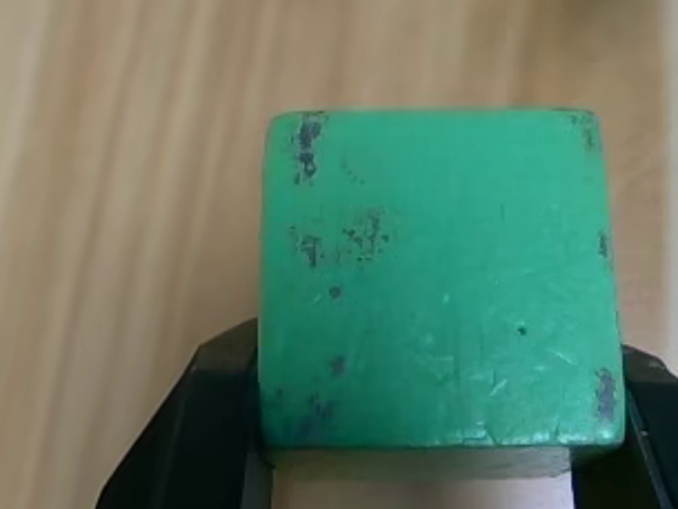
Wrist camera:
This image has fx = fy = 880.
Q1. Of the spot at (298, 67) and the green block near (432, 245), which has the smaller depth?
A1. The green block near (432, 245)

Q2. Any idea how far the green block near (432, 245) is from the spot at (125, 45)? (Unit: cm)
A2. Roughly 16.3 cm

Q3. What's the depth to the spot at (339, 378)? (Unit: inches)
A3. Roughly 3.6 in

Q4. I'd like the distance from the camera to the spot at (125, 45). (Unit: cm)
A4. Roughly 23.5 cm

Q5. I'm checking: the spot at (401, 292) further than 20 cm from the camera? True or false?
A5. False

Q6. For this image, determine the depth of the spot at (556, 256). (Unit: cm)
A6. Roughly 9.5 cm

